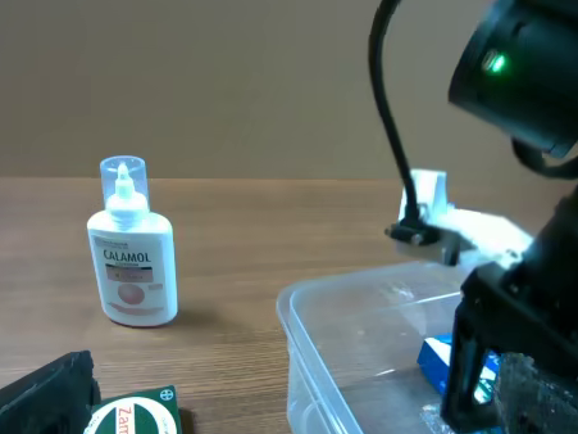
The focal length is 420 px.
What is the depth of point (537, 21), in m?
0.160
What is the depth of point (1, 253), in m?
0.416
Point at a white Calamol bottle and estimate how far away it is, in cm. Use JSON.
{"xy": [132, 261], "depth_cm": 30.6}
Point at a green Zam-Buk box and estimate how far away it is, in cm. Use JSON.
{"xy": [136, 429], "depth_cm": 23.6}
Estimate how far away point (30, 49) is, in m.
0.499
